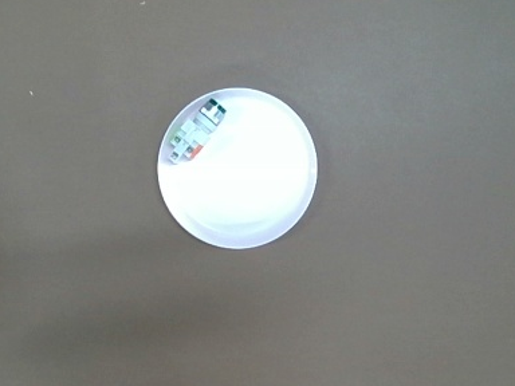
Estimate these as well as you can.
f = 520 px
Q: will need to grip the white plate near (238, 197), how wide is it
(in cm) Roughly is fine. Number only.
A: 19
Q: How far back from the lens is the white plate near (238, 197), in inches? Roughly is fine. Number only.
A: 24
